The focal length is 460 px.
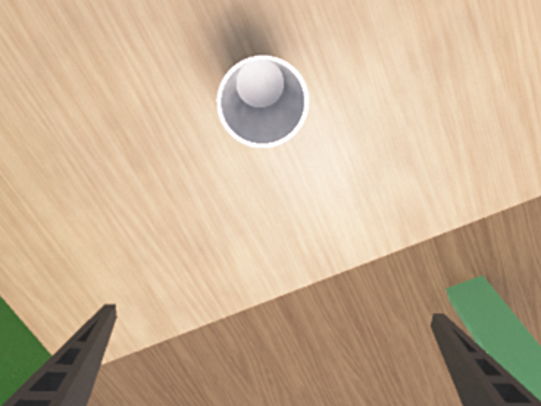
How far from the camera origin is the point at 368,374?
1935mm

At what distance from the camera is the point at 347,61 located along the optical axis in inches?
19.85

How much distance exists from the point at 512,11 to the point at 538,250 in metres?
1.471

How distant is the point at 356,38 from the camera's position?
49.5 centimetres

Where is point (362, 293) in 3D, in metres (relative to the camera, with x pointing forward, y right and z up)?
(1.757, 0.349, -0.344)

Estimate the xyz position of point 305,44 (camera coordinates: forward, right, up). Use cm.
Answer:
(49.5, 3.7, 16.9)

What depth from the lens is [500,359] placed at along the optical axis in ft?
4.641

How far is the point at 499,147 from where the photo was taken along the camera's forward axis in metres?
0.555

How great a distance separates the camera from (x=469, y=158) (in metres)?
0.559

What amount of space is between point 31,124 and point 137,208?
5.98 inches

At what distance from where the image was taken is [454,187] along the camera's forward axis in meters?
0.575

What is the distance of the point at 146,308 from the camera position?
63.1cm

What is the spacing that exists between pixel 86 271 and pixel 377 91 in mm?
431

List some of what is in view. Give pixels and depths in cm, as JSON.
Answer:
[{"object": "cup", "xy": [262, 102], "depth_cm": 51.4}]
